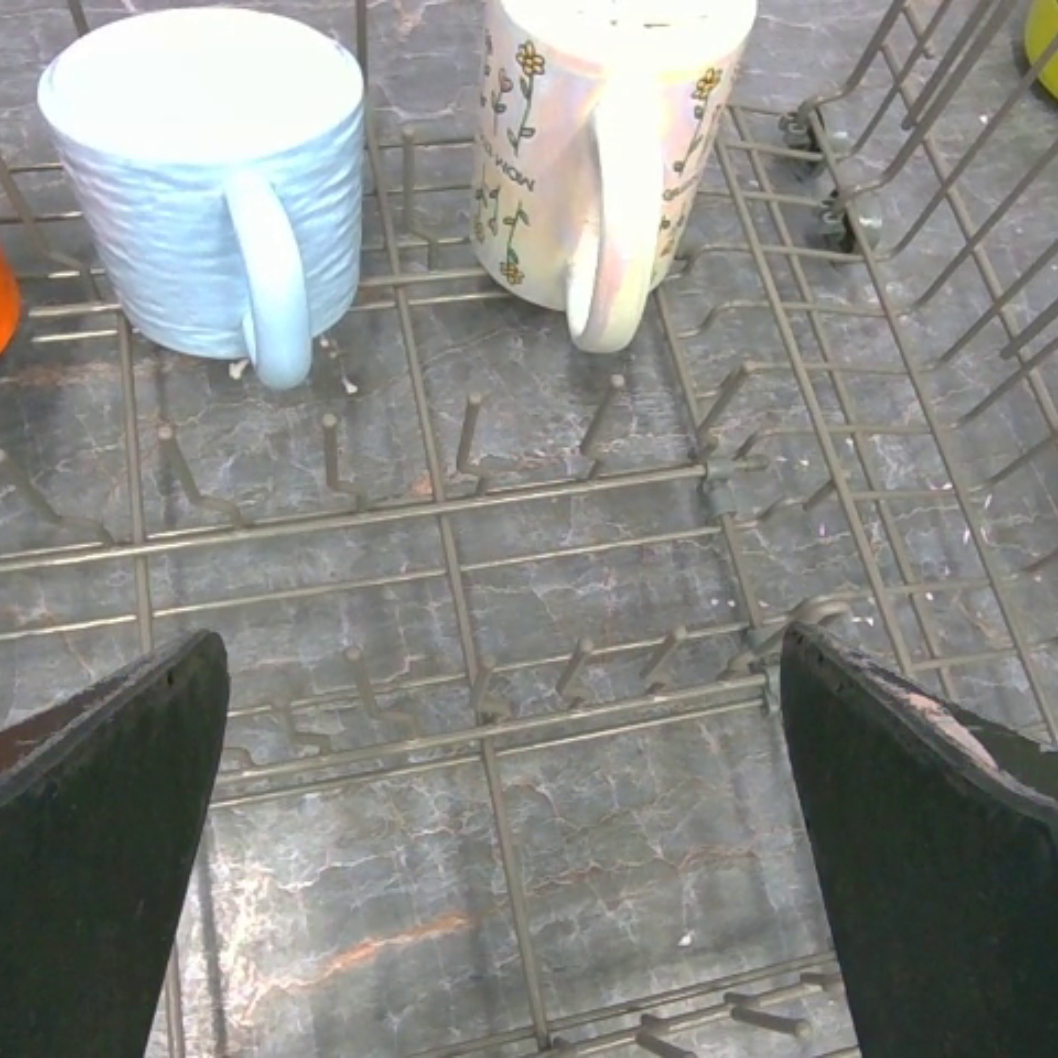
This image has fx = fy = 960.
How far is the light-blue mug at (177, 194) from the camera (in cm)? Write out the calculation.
Real size ≈ 8.9 cm
Opposite edges: (76, 190), (360, 202)
Size in pixels = sqrt((360 - 76)^2 + (202 - 190)^2) = 284 px
Distance = focal length * real size / size in pixels = 960 * 8.9 / 284 = 30.1 cm
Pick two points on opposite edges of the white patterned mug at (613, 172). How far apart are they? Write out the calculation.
Real size ≈ 8.0 cm
Opposite edges: (477, 163), (699, 178)
Size in pixels = sqrt((699 - 477)^2 + (178 - 163)^2) = 223 px
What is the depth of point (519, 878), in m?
0.343
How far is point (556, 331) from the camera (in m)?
0.431
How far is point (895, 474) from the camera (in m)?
0.429
